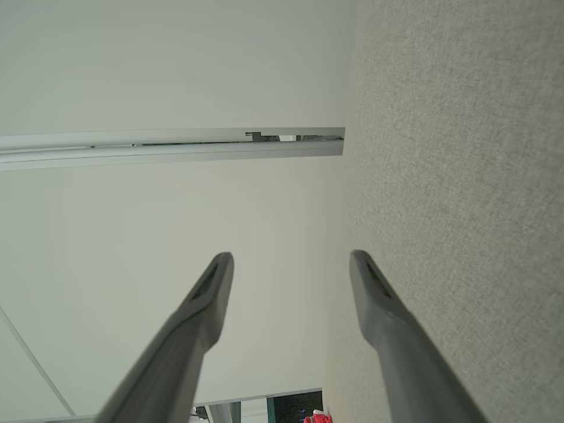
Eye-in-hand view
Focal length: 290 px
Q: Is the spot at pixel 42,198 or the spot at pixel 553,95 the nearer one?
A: The spot at pixel 553,95.
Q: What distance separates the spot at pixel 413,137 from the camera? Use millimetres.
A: 206 millimetres.
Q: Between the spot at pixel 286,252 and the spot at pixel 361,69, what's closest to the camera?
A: The spot at pixel 361,69.
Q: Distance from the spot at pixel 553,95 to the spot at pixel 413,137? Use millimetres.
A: 101 millimetres.
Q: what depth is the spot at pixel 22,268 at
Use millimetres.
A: 754 millimetres.
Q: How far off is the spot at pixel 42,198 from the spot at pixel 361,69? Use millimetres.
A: 771 millimetres.
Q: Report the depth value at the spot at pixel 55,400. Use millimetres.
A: 921 millimetres.
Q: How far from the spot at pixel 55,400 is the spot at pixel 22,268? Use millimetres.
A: 524 millimetres.
